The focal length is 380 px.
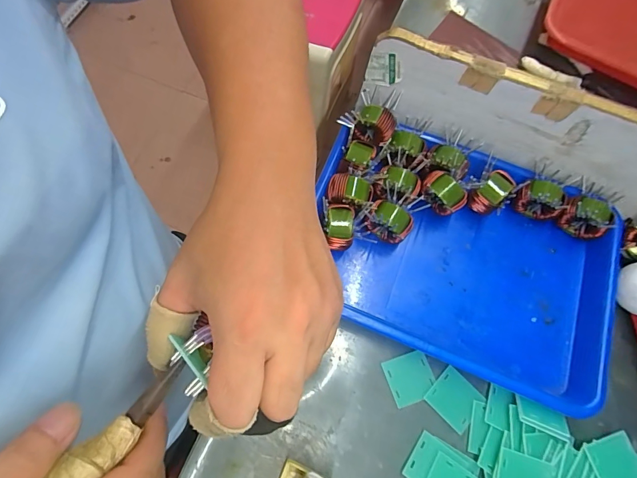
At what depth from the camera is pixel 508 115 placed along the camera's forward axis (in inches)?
16.79

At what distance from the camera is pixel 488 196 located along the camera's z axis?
44.5cm

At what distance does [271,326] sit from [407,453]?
10.65 inches

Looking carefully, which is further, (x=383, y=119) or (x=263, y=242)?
(x=383, y=119)

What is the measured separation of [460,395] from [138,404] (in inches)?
12.54

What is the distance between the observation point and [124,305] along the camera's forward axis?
0.883 feet

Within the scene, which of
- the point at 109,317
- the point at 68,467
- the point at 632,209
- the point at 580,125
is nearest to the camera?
the point at 68,467

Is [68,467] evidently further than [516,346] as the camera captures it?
No

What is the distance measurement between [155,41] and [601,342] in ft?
5.70

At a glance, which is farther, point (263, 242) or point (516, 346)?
point (516, 346)

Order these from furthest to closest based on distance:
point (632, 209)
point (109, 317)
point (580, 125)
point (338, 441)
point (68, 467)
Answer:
point (632, 209), point (580, 125), point (338, 441), point (109, 317), point (68, 467)

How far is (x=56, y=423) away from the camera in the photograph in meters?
0.18

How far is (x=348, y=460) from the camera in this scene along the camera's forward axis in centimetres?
36.1

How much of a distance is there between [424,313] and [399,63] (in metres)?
0.27

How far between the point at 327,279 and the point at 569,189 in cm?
39.8

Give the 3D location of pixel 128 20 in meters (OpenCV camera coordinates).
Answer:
(-0.780, -0.896, 1.469)

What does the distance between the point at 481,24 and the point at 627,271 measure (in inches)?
15.96

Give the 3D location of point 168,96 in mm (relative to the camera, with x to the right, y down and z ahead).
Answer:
(-592, -556, 1421)

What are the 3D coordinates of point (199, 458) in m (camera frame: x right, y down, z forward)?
(-0.111, 0.202, 0.337)

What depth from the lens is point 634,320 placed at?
43.8 cm

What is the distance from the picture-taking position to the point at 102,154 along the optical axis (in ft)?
0.70

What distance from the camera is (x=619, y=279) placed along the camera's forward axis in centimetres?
44.1

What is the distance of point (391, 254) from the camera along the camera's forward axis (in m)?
0.44
